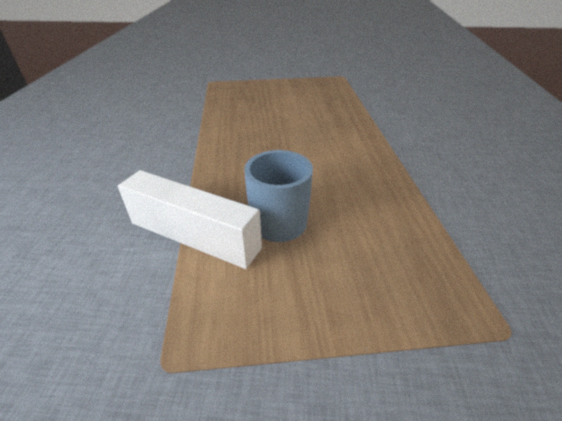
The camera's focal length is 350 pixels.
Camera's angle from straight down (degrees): 49
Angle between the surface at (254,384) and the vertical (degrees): 90
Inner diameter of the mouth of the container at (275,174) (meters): 0.05
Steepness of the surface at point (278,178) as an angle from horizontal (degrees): 88
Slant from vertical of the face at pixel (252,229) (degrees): 0
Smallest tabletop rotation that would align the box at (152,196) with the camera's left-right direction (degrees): 27
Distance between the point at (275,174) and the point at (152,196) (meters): 0.11
